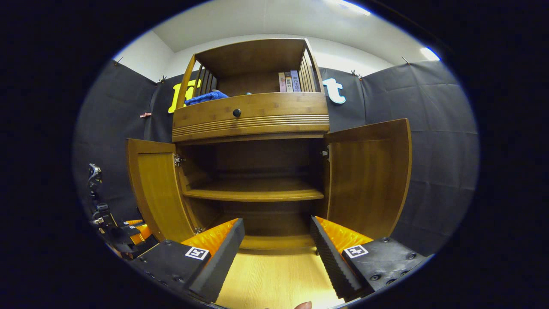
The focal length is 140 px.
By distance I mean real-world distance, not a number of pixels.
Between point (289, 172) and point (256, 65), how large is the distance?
2.559ft

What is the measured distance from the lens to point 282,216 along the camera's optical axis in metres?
0.786

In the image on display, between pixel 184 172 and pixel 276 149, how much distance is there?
1.742 feet

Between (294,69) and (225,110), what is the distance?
0.628 m

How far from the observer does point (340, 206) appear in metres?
0.333

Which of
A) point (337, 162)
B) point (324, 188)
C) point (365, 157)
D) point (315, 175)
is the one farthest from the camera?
point (315, 175)

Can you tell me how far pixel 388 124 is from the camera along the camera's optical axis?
156 millimetres

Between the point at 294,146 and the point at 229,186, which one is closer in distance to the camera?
the point at 229,186

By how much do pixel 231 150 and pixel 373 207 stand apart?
2.592 feet

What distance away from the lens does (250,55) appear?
53.0 centimetres

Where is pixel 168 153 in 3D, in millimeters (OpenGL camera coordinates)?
(-384, 16, -387)

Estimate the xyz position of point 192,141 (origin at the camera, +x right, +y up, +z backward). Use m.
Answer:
(-0.294, 0.065, -0.424)

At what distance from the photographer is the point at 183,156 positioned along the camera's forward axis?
19.06 inches

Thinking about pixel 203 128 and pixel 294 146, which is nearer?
pixel 203 128

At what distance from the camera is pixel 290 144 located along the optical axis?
820 millimetres

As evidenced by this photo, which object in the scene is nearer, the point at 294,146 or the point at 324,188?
the point at 324,188

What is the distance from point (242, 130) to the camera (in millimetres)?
404

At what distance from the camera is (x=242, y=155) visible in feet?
2.706

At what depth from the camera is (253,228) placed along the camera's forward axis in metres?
0.653

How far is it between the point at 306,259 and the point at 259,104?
0.745 meters

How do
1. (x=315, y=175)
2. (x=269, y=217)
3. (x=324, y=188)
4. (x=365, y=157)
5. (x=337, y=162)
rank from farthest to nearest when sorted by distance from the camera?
(x=269, y=217) > (x=315, y=175) > (x=324, y=188) > (x=337, y=162) > (x=365, y=157)

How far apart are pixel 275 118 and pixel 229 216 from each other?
0.736m

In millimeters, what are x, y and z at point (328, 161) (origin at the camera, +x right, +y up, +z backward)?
(162, -13, -395)
